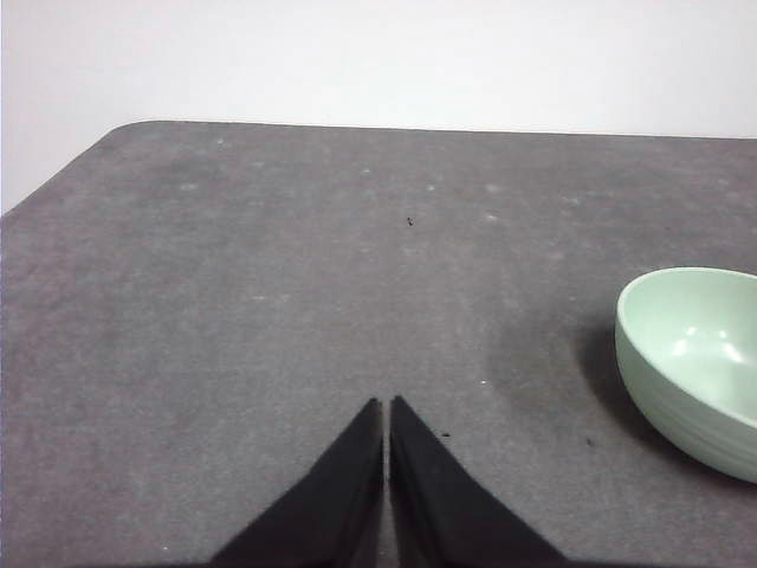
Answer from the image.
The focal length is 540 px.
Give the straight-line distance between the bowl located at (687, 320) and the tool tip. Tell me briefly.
About 262 millimetres.
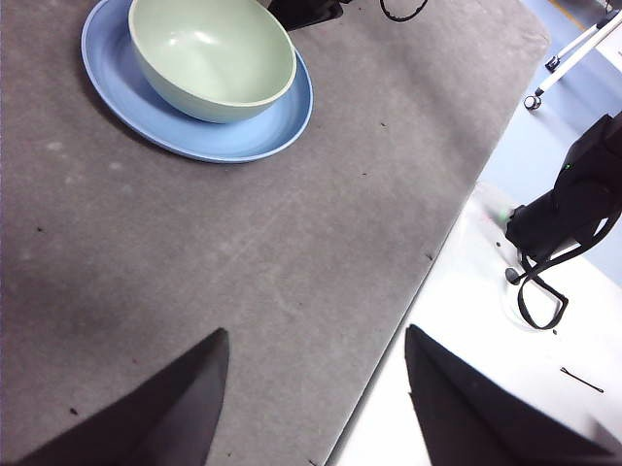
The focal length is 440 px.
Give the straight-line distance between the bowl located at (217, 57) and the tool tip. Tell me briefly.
About 380 millimetres.
